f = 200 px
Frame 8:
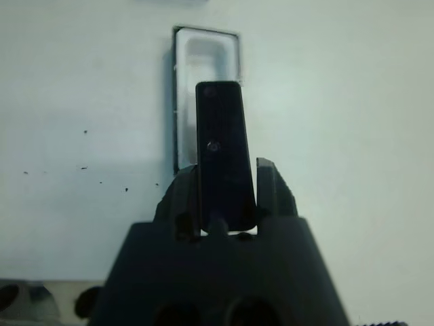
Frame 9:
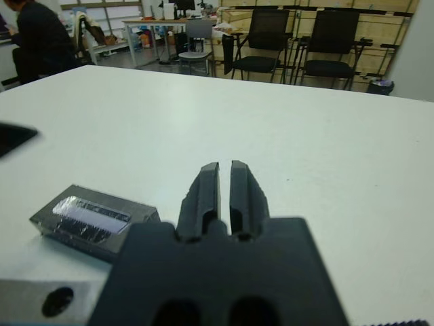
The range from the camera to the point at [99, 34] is 239.7 centimeters.
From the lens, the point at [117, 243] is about 17.9 centimeters away.
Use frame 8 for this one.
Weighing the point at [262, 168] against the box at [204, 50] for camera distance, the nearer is the point at [262, 168].
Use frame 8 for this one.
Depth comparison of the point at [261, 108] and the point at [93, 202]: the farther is the point at [261, 108].
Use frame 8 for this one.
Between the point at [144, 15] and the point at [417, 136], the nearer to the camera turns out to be the point at [144, 15].
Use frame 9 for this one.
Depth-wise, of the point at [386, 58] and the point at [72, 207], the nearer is the point at [72, 207].
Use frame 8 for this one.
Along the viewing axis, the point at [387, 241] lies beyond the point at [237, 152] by 9.7 centimeters.
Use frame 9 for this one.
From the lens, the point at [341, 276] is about 17.7 centimeters away.
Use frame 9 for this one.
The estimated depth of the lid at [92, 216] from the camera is 20.4 centimeters.
